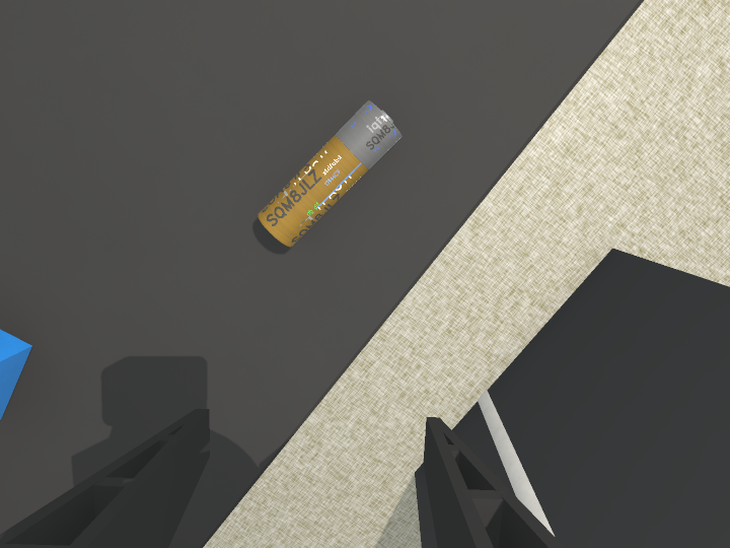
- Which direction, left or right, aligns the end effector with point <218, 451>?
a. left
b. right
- a. left
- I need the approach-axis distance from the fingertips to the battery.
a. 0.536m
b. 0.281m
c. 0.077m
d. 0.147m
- c. 0.077m
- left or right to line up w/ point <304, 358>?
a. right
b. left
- b. left
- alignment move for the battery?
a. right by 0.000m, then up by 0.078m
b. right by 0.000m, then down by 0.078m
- a. right by 0.000m, then up by 0.078m
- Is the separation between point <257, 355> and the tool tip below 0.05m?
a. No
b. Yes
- a. No
